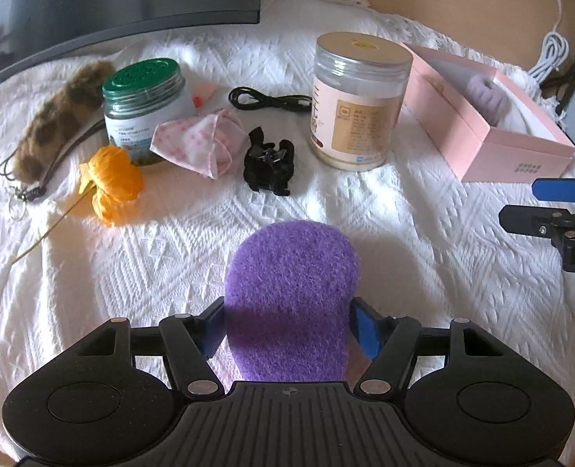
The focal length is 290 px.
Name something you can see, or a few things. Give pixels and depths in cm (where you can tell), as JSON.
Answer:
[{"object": "green-lidded jar", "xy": [145, 103], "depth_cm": 17.2}, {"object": "orange fabric flower", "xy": [112, 181], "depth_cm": 17.1}, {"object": "black cable", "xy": [268, 101]}, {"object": "pink dotted cloth", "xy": [202, 146], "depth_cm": 18.8}, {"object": "purple-topped pink sponge", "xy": [292, 283], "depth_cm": 12.8}, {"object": "furry brown tail charm", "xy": [59, 118], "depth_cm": 17.5}]

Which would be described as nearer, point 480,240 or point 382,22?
point 480,240

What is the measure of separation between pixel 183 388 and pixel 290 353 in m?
0.07

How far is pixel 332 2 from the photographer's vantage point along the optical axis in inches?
11.37

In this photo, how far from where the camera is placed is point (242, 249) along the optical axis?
14.2cm

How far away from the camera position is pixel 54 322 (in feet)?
0.42

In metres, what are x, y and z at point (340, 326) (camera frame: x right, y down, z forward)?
(0.023, 0.041, 0.121)

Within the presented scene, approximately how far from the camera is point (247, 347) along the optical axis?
118 mm

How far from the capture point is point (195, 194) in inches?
7.88

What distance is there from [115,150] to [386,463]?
224 millimetres

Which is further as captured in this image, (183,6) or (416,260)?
(183,6)

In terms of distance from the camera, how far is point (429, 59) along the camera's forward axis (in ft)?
0.99

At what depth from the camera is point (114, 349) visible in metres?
0.07

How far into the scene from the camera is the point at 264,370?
11.6 cm

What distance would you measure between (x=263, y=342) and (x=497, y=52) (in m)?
0.54

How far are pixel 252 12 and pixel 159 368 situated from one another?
319mm

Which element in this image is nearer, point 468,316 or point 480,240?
point 468,316

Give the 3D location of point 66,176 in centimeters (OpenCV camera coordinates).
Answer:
(-19.1, -4.9, 19.4)
